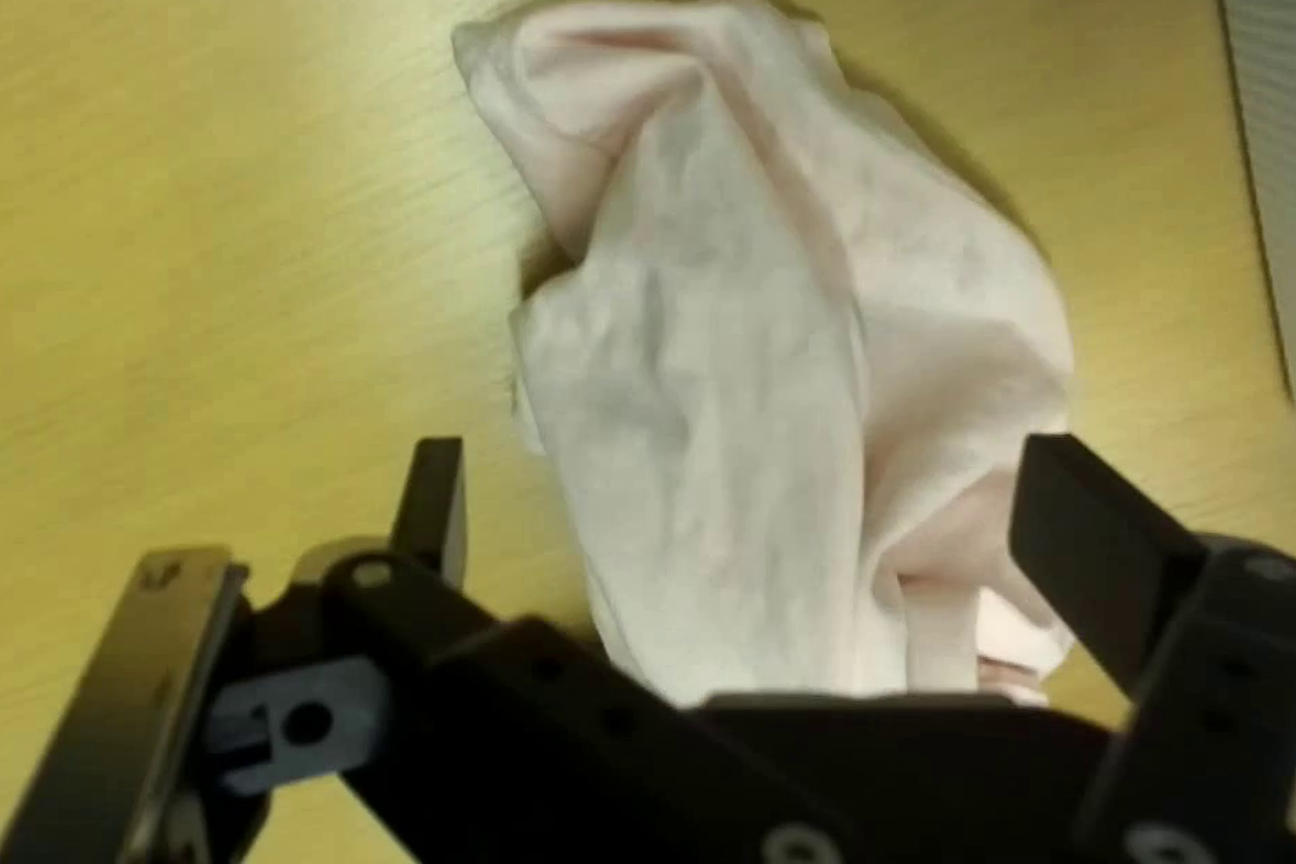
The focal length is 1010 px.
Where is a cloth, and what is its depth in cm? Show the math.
Pixel: (795, 355)
Edge pixels: (518, 400), (1061, 305)
Span in pixels = √((1061 - 518)² + (400 - 305)²) = 551 px
Physical span ≈ 18.0 cm
Distance = focal length · physical span / span in pixels = 1010 · 18.0 / 551 = 33.0 cm
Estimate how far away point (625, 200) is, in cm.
31.1
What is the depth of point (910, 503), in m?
0.339
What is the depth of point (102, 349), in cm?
37.0
